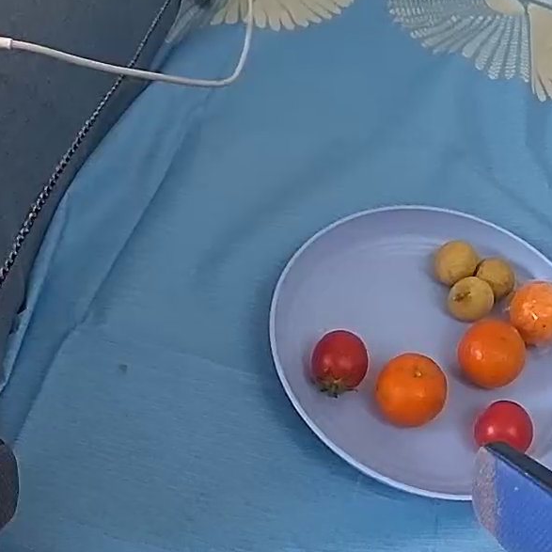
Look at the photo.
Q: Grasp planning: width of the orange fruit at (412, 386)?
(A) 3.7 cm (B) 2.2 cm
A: A
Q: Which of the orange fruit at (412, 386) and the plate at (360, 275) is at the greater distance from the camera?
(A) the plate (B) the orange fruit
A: A
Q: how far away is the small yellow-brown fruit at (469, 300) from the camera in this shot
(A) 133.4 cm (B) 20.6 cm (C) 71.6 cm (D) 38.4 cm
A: D
